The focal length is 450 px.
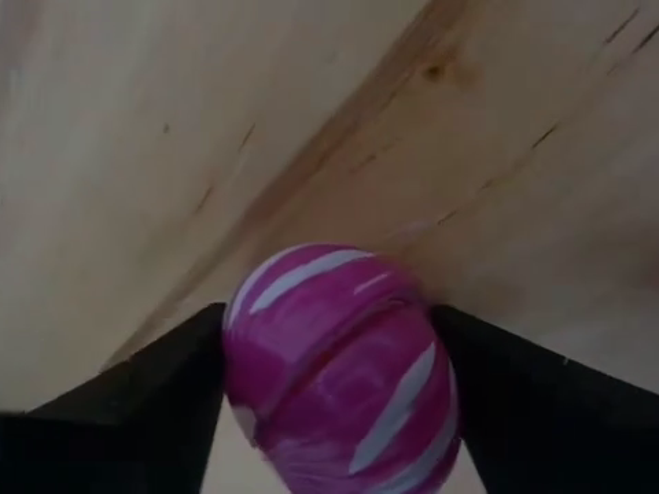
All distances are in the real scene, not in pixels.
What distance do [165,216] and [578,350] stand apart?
99 mm

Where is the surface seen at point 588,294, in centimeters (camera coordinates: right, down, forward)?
(5.3, 1.0, 9.5)

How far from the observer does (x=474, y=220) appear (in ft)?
0.30

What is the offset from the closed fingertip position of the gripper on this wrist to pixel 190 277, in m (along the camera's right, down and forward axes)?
(-0.037, -0.012, 0.004)

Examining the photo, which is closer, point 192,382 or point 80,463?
point 80,463

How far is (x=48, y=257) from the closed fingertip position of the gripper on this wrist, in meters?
0.08

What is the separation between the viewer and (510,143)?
85 mm

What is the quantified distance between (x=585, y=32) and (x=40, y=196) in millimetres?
126

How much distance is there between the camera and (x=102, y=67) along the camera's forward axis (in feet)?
0.31

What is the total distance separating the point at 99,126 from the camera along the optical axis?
0.10 meters

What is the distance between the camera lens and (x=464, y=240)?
95mm

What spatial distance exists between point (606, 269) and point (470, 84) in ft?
0.15

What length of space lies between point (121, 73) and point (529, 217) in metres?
0.09

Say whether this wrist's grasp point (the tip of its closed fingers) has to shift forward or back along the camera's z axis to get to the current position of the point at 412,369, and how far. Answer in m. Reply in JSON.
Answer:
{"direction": "back", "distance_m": 0.031}

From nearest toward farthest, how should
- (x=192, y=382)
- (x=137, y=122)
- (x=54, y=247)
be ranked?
(x=192, y=382), (x=137, y=122), (x=54, y=247)

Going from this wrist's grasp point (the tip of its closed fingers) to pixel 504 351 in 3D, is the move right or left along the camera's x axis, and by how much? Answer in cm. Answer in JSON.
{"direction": "right", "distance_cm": 3.0}

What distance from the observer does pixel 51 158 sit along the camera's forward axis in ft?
0.35

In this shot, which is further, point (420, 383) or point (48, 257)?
point (48, 257)

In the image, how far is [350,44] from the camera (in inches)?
3.27

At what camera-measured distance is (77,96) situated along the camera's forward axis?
98 millimetres

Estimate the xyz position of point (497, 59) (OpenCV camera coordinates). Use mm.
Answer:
(29, -33, 80)

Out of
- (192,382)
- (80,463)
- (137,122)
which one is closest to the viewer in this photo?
(80,463)

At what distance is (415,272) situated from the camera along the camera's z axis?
10.0 cm

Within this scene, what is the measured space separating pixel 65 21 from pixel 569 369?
0.12 m

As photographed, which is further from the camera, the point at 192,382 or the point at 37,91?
the point at 37,91

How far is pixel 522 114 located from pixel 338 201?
0.125 feet

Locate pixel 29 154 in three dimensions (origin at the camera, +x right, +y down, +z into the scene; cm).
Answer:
(-7.7, -2.4, 10.7)
